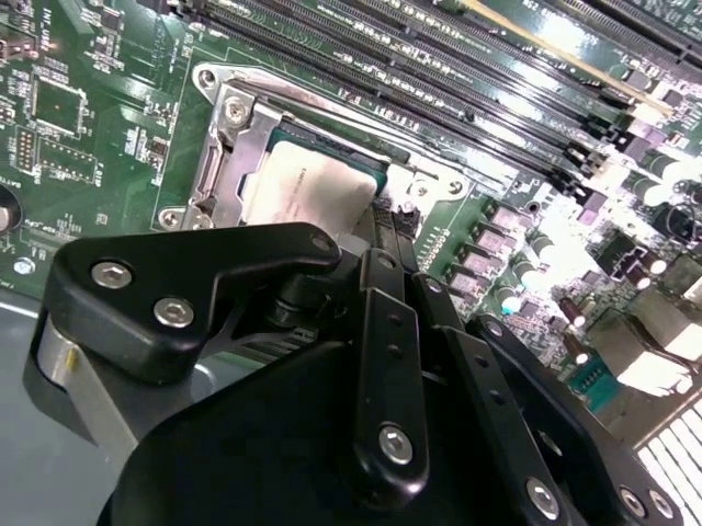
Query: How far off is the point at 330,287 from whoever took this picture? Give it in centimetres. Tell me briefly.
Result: Relative to the camera, the point at 330,287 sits at a depth of 10.9 centimetres.
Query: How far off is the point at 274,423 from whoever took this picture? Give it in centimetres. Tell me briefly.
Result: Relative to the camera, the point at 274,423 sits at a depth of 6.6 centimetres.
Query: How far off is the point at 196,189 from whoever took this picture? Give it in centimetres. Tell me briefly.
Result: Relative to the camera, the point at 196,189 sits at a depth of 15.7 centimetres.
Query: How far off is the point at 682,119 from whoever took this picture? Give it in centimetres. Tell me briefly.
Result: Relative to the camera, the point at 682,119 sits at a depth of 14.9 centimetres.
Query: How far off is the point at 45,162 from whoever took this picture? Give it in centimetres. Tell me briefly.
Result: Relative to the camera, the point at 45,162 sits at a depth of 15.8 centimetres.
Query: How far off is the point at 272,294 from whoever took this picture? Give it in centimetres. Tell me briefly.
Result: Relative to the camera, the point at 272,294 sits at a depth of 10.7 centimetres.
